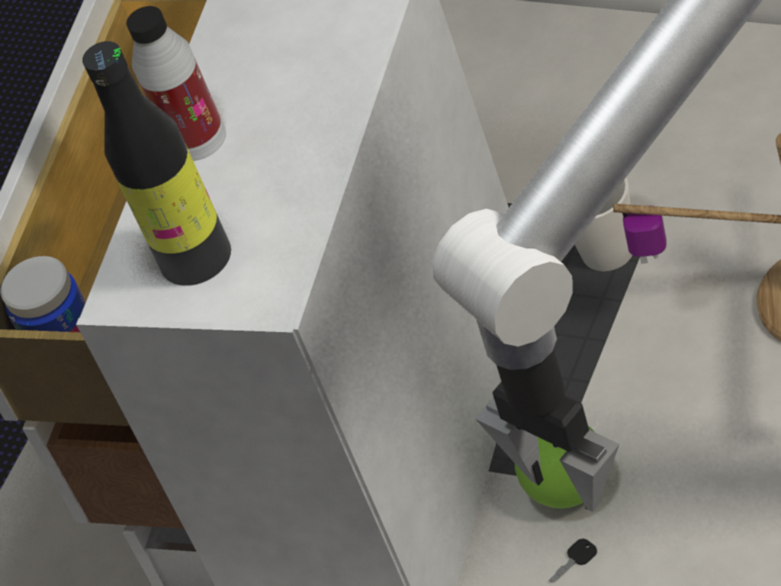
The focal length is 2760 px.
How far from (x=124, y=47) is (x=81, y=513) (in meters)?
0.425

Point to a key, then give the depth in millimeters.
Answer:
(576,556), 2498 millimeters

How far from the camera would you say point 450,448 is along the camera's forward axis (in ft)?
8.160

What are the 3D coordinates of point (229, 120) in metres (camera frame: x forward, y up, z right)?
(2.315, 0.145, -0.135)

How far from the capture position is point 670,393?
2596mm

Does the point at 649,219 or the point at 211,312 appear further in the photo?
the point at 649,219

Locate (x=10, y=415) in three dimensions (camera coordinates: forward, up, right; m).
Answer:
(2.355, -0.104, -0.324)

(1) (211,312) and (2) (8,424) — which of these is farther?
(2) (8,424)

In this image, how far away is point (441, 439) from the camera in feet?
8.088

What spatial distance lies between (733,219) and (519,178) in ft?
1.149

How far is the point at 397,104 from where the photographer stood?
233.5cm

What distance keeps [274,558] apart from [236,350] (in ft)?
0.982

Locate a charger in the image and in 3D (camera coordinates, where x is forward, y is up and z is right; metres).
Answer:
(644, 235), at (2.531, 0.053, 0.233)

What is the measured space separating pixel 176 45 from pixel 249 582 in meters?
0.515

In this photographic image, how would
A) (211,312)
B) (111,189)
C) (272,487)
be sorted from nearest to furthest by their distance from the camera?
(211,312)
(272,487)
(111,189)

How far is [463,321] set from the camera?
2511 mm

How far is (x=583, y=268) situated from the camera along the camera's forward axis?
8.941ft

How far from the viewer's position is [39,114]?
2.393 m

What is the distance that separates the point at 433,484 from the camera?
244.8cm
